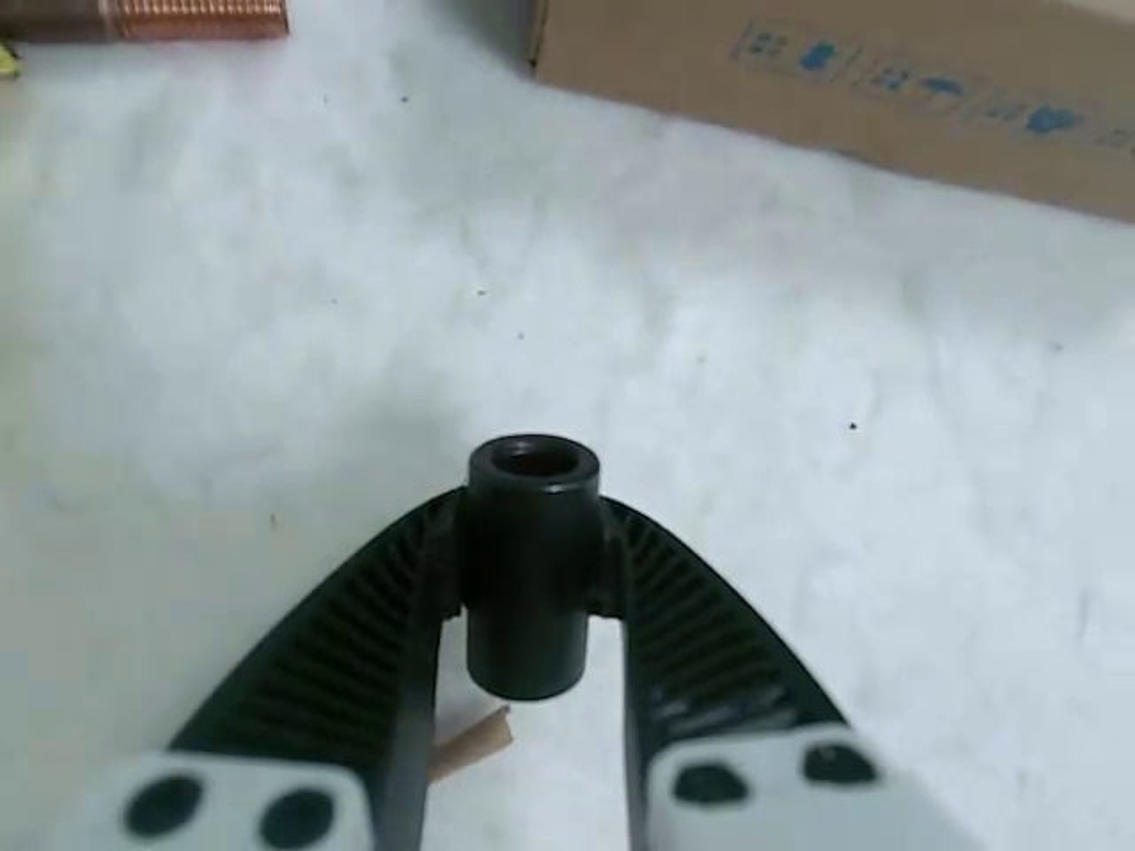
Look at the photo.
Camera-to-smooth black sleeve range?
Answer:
11.6 cm
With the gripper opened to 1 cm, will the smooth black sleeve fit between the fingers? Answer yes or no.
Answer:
No
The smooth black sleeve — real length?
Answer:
4.0 cm
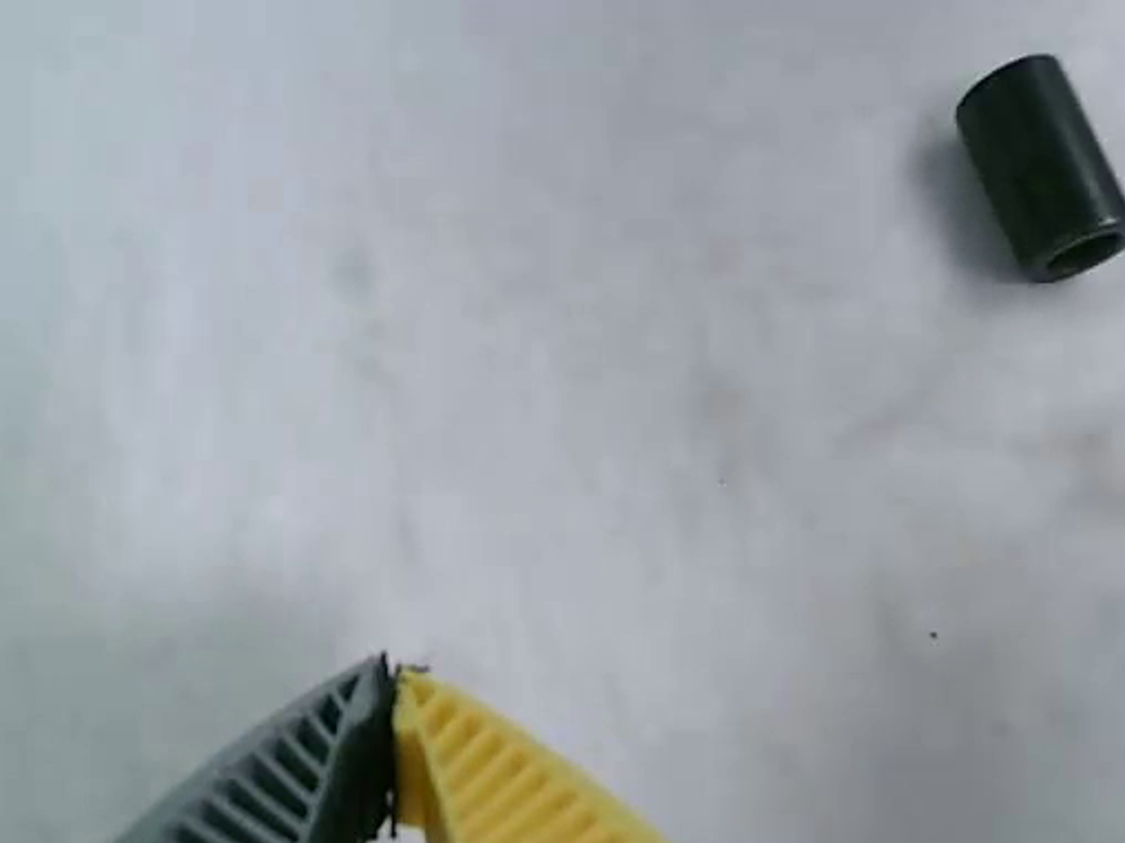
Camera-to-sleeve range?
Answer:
16.7 cm
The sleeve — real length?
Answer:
3.8 cm
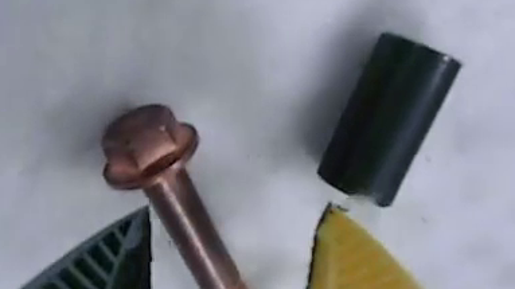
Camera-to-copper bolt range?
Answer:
13.4 cm
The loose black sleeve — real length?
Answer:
3.6 cm
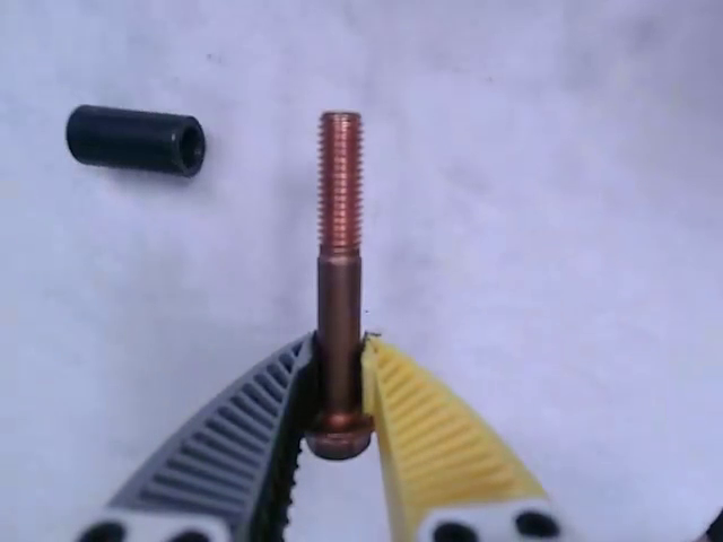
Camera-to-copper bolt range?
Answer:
11.4 cm
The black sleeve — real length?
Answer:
3.9 cm
